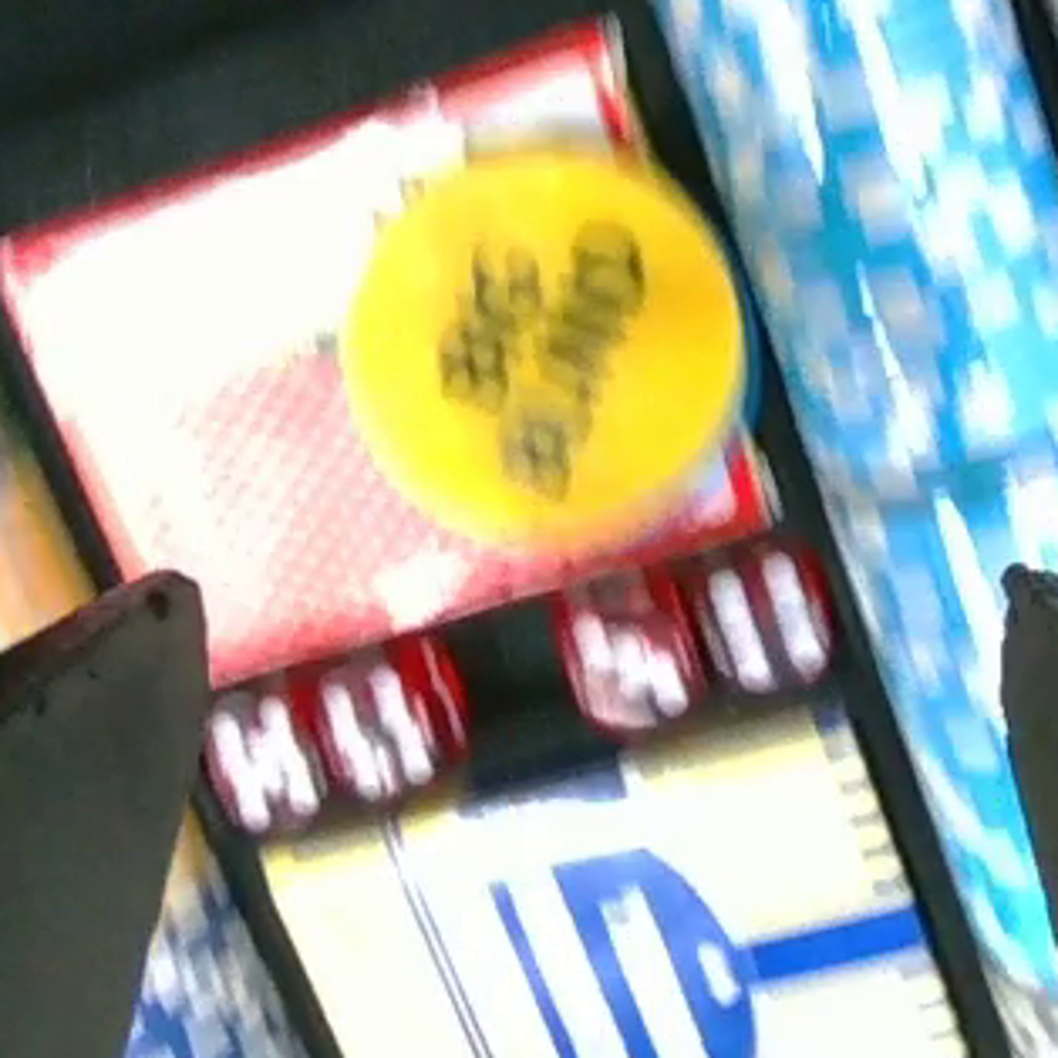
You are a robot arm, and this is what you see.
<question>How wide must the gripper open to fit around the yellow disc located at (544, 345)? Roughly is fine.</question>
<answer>Somewhere near 5cm.</answer>
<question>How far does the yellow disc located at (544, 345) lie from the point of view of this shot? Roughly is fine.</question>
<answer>The yellow disc located at (544, 345) sits about 18cm away.</answer>
